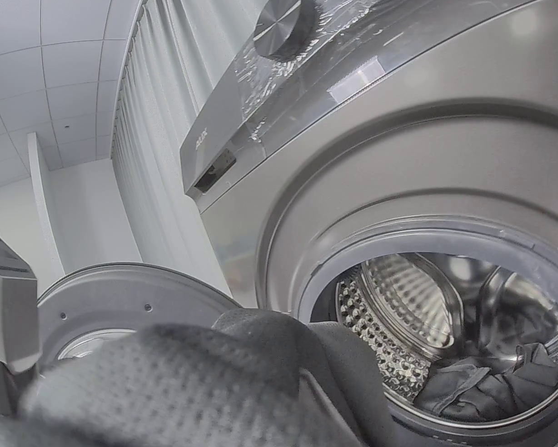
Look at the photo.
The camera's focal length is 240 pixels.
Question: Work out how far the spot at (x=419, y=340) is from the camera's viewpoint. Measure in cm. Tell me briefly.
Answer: Close to 45.0 centimeters.

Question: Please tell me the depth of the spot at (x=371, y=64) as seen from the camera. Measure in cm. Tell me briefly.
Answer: It's about 12.6 centimeters away.

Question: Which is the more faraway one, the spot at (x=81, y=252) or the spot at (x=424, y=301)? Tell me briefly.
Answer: It's the spot at (x=81, y=252).

